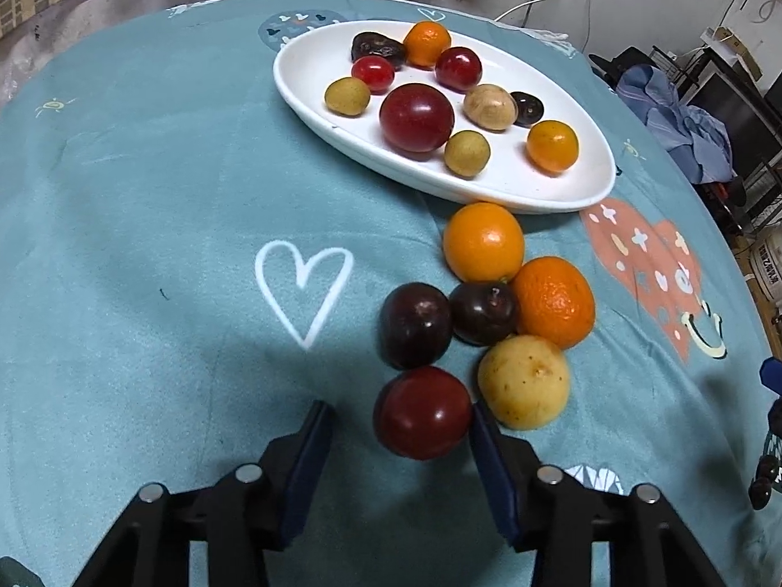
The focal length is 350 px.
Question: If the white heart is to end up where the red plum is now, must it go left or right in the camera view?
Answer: right

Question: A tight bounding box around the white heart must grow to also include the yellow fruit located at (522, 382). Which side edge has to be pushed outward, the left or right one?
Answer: right

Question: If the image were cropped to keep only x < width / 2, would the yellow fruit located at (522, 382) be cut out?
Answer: yes

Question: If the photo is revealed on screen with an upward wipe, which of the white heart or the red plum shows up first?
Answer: the red plum

